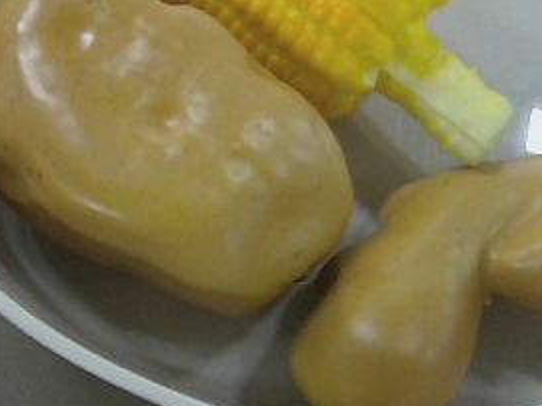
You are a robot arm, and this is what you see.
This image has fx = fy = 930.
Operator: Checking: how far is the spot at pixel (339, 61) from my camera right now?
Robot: About 21.2 cm.
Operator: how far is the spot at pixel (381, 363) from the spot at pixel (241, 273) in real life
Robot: About 3.6 cm.
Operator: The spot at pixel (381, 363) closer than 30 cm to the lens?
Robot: Yes.
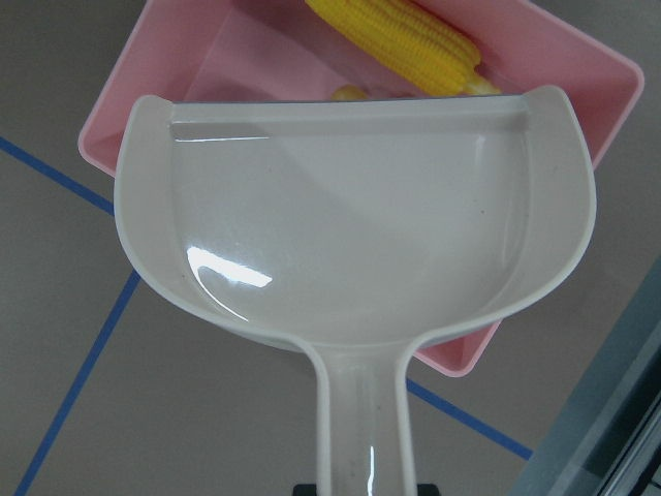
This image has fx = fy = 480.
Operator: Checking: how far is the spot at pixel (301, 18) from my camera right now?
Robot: About 43.7 cm.
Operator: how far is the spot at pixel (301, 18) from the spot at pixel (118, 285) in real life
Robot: About 30.2 cm.
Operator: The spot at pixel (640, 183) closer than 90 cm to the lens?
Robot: Yes.
